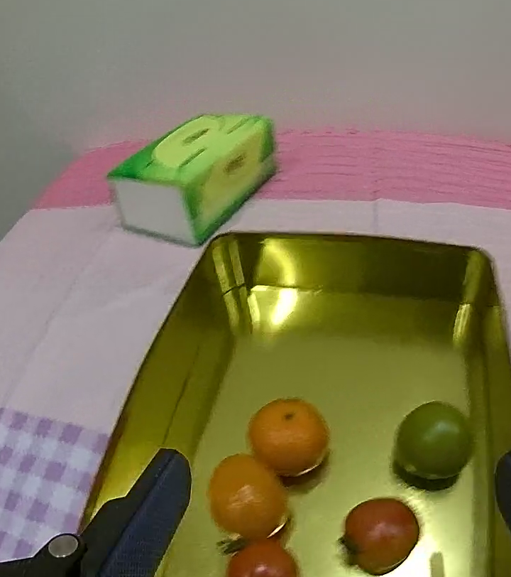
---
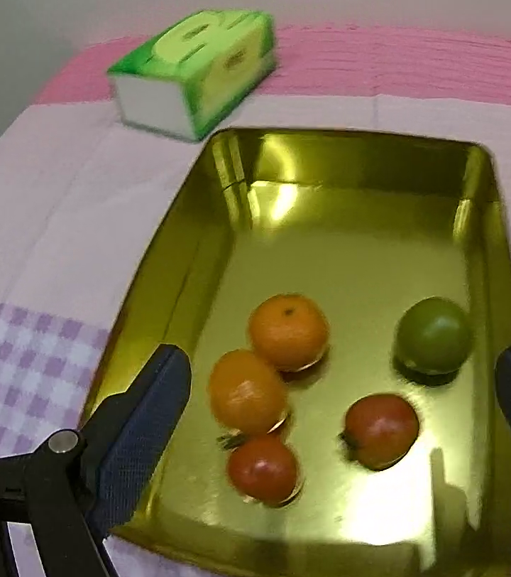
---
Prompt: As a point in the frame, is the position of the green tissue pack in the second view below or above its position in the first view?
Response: above

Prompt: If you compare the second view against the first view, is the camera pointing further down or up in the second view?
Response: down

